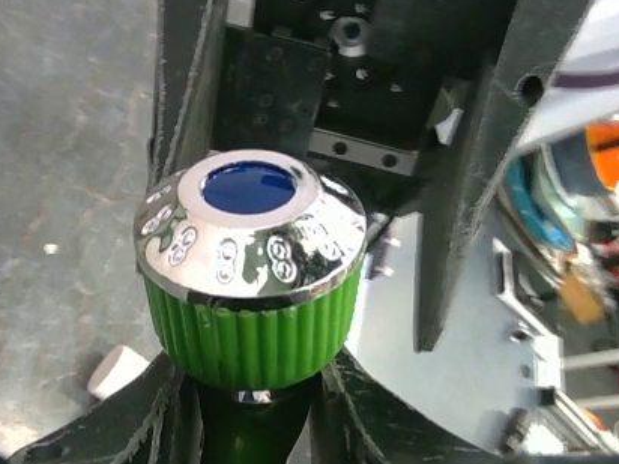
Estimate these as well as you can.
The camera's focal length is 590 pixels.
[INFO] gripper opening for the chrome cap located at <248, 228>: 0.037 m
